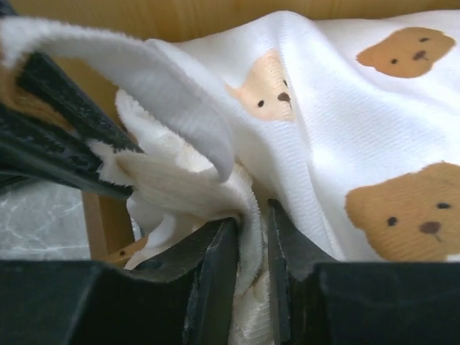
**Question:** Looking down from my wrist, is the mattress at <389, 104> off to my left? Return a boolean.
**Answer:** false

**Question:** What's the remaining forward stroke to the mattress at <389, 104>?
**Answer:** 0.7 cm

